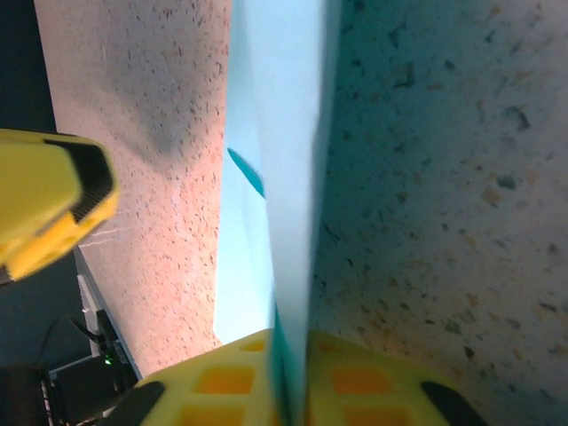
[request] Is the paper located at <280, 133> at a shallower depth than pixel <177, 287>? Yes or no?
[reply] Yes.
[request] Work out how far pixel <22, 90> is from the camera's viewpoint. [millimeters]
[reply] Roughly 514 millimeters.
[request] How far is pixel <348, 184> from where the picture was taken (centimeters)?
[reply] Roughly 8.7 centimeters.
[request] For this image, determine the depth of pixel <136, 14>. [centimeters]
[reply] Roughly 17.9 centimeters.
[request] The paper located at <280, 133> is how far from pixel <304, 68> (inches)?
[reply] Roughly 0.7 inches.
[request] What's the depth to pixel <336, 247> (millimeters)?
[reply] Roughly 95 millimeters.
